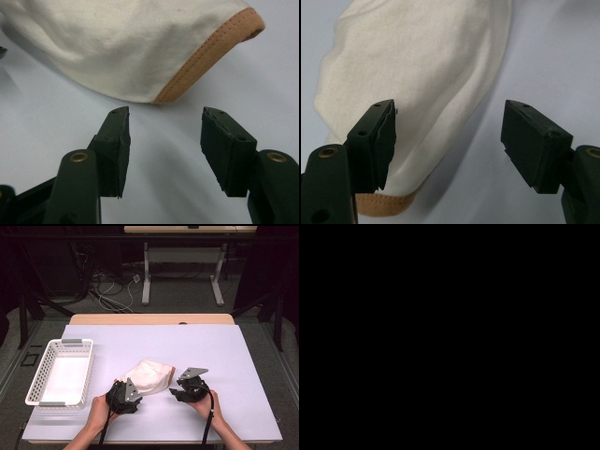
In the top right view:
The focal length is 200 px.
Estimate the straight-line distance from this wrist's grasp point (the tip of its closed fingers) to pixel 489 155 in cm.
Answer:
2.9

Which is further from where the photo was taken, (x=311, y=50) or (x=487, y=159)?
(x=311, y=50)

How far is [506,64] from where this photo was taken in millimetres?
142

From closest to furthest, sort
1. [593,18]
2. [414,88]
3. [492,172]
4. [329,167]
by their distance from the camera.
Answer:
[329,167]
[414,88]
[492,172]
[593,18]

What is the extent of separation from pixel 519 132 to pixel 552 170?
0.018m

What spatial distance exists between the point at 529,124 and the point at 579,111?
0.190 feet

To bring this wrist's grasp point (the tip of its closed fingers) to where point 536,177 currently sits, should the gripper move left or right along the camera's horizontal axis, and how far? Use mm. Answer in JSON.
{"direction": "right", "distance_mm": 30}

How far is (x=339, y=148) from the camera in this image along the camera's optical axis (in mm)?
63

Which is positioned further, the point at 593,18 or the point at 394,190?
the point at 593,18

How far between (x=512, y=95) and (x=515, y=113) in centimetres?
4.7

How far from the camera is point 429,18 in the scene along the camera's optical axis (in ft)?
0.321

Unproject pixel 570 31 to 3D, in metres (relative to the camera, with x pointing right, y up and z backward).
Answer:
(0.079, 0.053, -0.140)

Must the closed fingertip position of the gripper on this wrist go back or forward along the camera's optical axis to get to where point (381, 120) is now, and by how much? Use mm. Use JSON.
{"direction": "back", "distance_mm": 39}

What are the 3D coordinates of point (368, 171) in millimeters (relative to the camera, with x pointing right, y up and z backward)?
(-27, -19, -64)

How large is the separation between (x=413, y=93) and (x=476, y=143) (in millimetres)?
53

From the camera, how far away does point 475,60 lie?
0.342 ft

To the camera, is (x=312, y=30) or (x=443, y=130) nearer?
(x=443, y=130)

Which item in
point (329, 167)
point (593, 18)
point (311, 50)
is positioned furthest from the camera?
point (311, 50)

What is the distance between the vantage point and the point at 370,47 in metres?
0.099

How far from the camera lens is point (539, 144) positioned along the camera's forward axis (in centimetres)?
7.4

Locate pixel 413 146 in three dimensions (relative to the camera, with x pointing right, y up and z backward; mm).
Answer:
(-18, -17, -97)

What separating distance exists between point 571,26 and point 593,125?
0.070 metres

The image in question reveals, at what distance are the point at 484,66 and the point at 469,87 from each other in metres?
0.014

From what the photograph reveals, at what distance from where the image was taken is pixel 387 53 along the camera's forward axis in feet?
0.320

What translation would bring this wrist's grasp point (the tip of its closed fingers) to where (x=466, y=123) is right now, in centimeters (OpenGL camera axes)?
(1.0, 0.0, -1.7)

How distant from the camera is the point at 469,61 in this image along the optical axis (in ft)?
0.336

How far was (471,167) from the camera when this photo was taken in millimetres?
120
